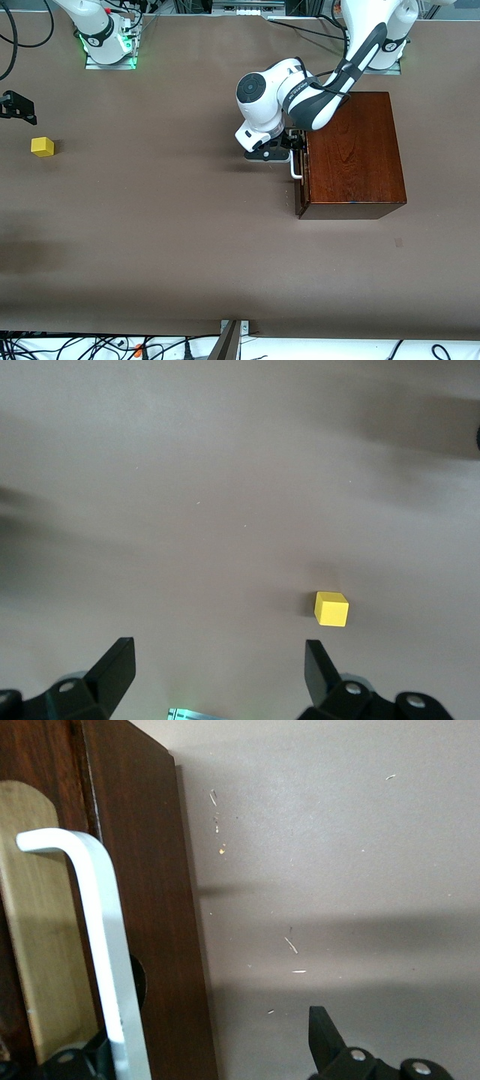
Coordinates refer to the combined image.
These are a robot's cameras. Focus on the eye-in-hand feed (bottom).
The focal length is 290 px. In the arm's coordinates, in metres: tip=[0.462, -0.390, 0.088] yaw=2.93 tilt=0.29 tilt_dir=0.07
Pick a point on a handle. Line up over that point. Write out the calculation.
Handle: pixel (105, 960)
Spot straight below the gripper: (261, 955)
Error right in the image ≈ -0.028 m
Error up in the image ≈ 0.049 m
Image right, in the arm's axes = (cos(yaw), sin(yaw)) = (cos(2.93), sin(2.93)) = (-0.978, 0.210)
Image up, in the arm's axes = (-sin(yaw), cos(yaw)) = (-0.210, -0.978)
Move = error right × image right + error up × image up = -0.028 × (-0.978, 0.210) + 0.049 × (-0.210, -0.978) = (0.017, -0.054) m
New position = tip + move = (0.462, -0.390) + (0.017, -0.054) = (0.479, -0.444) m
Length of the move = √(0.017² + (-0.054)²) = 0.057 m
Lined up before the move (within 0.02 m)? 0.057 ≥ 0.02, so no
